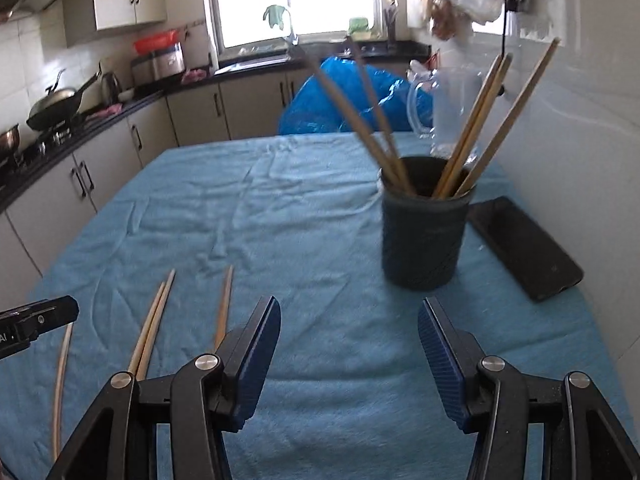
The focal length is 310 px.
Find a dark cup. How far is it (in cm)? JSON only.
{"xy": [424, 229], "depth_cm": 22.9}
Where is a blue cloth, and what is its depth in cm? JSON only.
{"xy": [349, 437], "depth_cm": 16.6}
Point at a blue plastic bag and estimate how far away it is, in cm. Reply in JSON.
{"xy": [312, 112], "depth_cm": 79.6}
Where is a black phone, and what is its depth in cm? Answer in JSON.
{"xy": [532, 257], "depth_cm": 28.0}
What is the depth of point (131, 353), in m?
0.21
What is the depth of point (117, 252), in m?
0.33
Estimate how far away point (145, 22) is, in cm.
134.4
